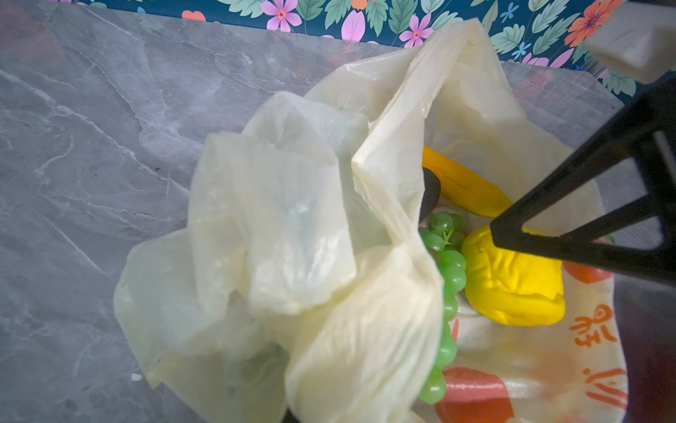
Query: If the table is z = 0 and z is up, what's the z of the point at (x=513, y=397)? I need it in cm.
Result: ~2.9 cm
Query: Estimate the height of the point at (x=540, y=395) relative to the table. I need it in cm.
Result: ~3.2 cm
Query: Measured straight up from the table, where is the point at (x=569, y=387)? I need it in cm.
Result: ~3.8 cm
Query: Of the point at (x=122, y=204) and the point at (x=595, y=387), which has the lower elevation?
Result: The point at (x=122, y=204)
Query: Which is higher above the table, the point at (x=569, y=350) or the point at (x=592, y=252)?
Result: The point at (x=592, y=252)
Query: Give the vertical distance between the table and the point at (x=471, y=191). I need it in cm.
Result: ~4.4 cm
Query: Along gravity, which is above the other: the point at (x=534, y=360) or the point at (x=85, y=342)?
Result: The point at (x=534, y=360)
